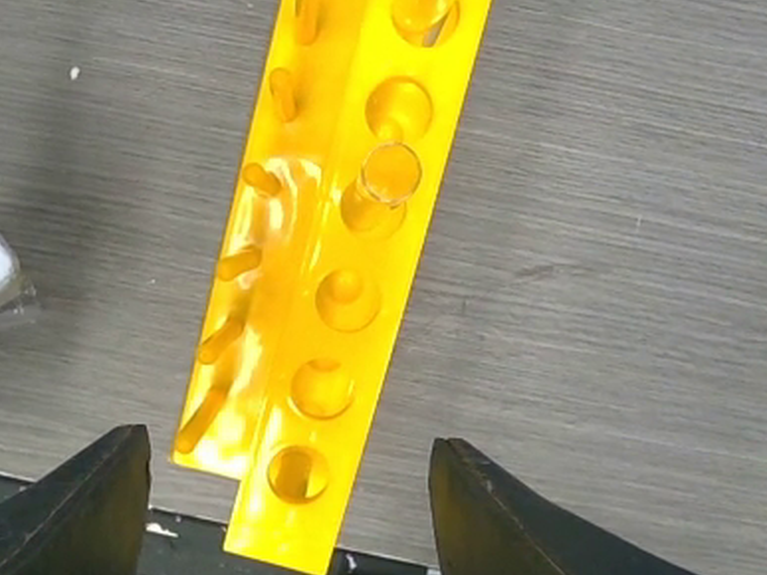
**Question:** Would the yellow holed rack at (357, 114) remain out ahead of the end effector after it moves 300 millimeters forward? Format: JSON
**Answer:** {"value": false}

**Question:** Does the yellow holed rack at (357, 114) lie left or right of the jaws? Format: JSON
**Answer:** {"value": "right"}

